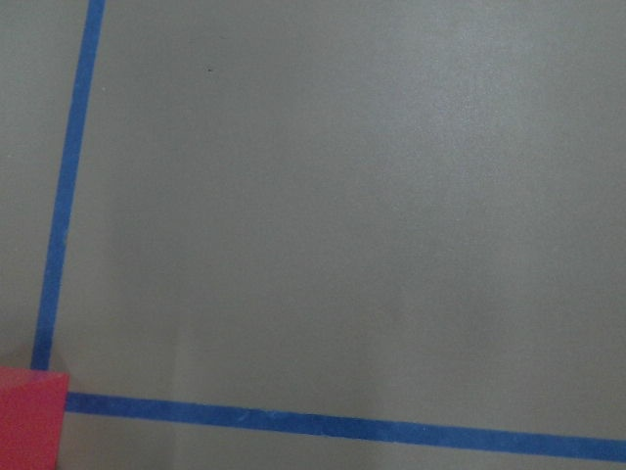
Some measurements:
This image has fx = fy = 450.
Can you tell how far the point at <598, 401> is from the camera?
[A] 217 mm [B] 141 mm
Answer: A
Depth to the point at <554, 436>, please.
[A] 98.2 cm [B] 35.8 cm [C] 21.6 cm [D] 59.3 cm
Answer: C
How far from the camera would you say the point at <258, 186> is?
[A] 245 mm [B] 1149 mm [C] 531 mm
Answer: A
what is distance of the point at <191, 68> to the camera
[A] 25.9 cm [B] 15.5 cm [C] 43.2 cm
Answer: A
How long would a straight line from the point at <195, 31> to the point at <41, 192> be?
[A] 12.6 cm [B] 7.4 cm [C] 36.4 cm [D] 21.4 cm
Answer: A
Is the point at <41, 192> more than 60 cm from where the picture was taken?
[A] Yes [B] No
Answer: B
